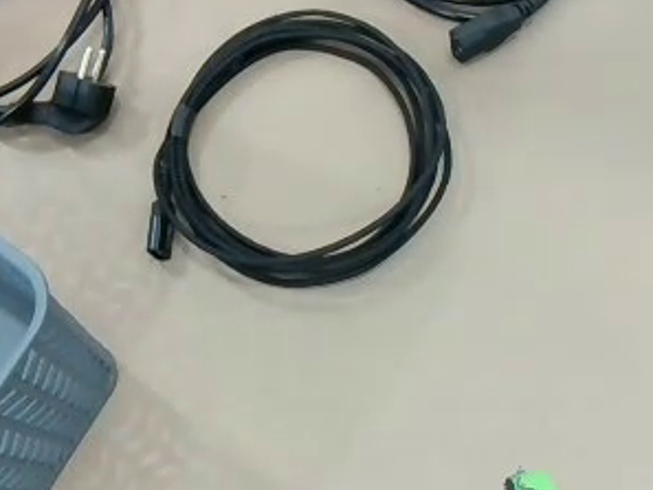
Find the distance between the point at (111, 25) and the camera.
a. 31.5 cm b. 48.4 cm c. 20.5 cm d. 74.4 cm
b.
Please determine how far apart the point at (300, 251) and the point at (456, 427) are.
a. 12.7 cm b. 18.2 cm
a.
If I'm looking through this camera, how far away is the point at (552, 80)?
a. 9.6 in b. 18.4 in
b.
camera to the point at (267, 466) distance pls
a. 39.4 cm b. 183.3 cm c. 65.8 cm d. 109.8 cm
a.
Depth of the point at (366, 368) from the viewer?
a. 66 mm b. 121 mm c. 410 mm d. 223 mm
c.
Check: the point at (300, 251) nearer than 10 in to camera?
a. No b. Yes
a.
